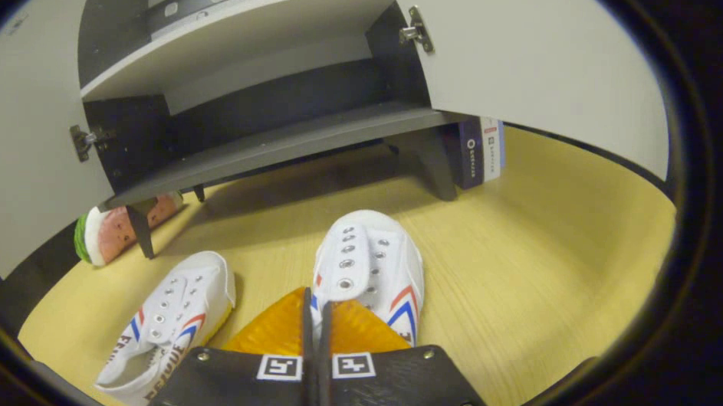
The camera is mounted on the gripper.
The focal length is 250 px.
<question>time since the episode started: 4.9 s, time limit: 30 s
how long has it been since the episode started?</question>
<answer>4.9 s</answer>
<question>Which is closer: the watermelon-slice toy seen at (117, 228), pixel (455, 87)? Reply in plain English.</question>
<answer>pixel (455, 87)</answer>
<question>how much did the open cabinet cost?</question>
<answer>can't tell the price of the cabinet from a photo.</answer>
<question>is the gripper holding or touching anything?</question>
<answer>its fingers are right at the near end of the right-hand white shoe and seem to be gripping it, though they hide the contact.</answer>
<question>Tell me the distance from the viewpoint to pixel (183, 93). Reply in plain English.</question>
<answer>Approximately 390mm.</answer>
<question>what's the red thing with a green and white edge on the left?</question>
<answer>something that looks like a watermelon slice</answer>
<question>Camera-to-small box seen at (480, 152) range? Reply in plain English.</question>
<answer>It's roughly 314mm from the lens.</answer>
